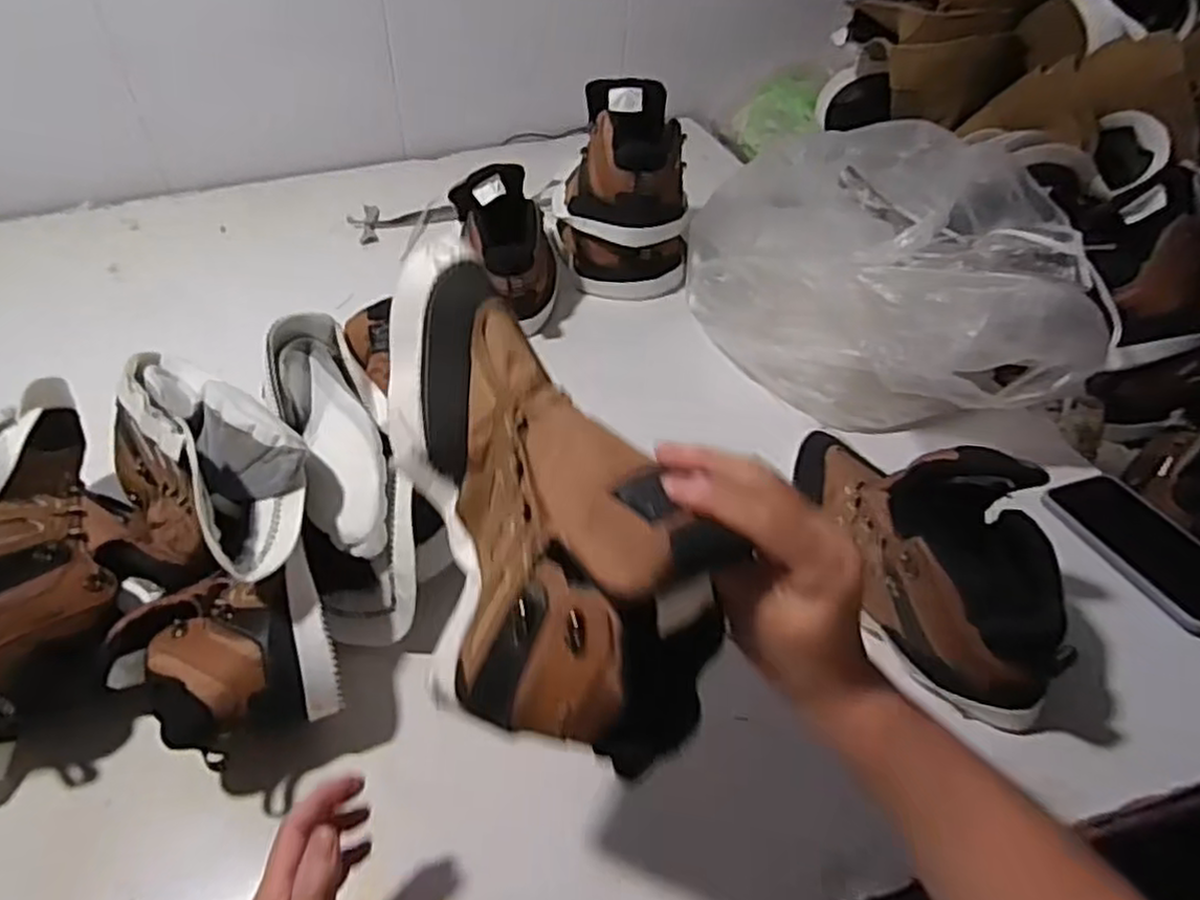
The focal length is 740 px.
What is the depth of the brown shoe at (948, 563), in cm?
57.4
